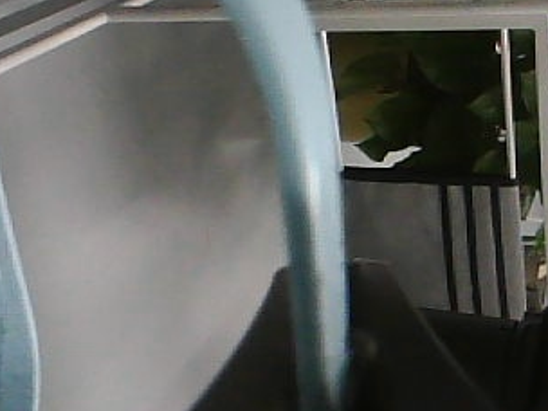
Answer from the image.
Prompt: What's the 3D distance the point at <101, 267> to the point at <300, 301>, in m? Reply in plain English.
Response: Measured in 3D, the distance from the point at <101, 267> to the point at <300, 301> is 1.544 metres.

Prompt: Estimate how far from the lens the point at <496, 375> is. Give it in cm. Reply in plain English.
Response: Measured from the camera, the point at <496, 375> is 48.5 centimetres away.

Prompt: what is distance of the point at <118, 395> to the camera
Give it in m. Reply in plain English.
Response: In this image, the depth of the point at <118, 395> is roughly 1.697 metres.

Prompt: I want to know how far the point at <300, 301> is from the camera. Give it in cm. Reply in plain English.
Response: In camera coordinates, the point at <300, 301> has a depth of 9.2 centimetres.

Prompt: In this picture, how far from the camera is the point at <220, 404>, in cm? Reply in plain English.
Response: The range from the camera to the point at <220, 404> is 8.5 centimetres.

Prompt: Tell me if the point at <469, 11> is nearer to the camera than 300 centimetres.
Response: Yes

